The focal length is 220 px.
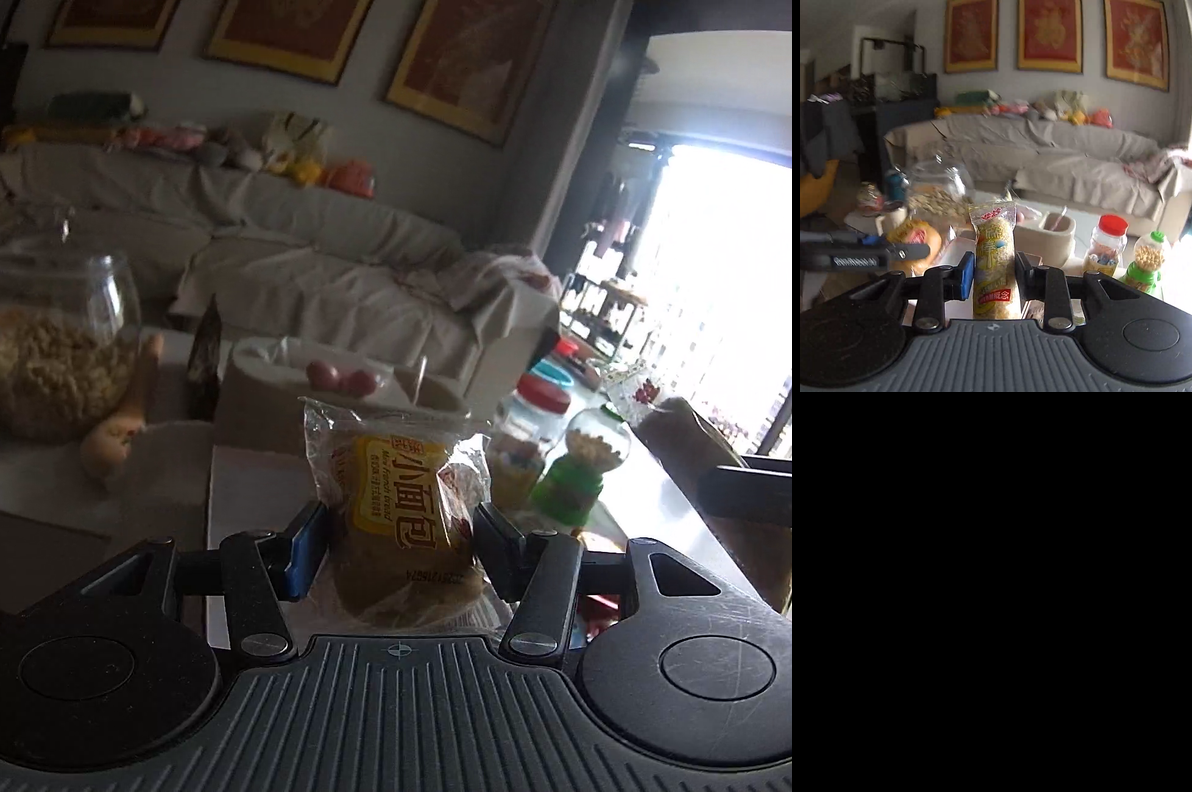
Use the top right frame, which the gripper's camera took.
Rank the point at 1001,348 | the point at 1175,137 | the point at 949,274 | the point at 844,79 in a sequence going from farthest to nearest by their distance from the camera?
the point at 844,79
the point at 1175,137
the point at 949,274
the point at 1001,348

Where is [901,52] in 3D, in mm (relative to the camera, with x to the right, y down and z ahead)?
(-1303, -2006, 2461)

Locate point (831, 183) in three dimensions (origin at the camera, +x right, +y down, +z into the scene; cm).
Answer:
(-132.7, -11.0, 147.0)

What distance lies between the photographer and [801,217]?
122.4 centimetres

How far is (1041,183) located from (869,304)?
153.8cm

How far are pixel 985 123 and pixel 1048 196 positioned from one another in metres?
1.122

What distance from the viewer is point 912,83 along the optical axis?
2224 millimetres

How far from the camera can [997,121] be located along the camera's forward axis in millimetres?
2189

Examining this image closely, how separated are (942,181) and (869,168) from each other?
1.730 m

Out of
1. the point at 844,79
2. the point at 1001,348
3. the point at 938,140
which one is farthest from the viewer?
the point at 844,79

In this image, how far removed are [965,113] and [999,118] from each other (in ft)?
1.376

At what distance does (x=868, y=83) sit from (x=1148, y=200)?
255.7 centimetres

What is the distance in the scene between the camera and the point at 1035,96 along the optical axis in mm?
2132

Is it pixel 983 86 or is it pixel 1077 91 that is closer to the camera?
pixel 1077 91

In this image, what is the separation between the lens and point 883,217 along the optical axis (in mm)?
712

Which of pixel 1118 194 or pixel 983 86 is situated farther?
pixel 983 86

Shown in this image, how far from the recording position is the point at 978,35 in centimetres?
209.5

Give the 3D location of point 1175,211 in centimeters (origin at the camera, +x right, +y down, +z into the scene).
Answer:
(127.0, 9.7, 121.5)

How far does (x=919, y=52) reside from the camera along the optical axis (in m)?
2.430

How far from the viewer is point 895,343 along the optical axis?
4.3 centimetres

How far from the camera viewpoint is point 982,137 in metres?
2.289

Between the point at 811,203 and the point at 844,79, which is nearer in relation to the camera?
the point at 811,203

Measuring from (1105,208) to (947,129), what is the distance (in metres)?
1.831
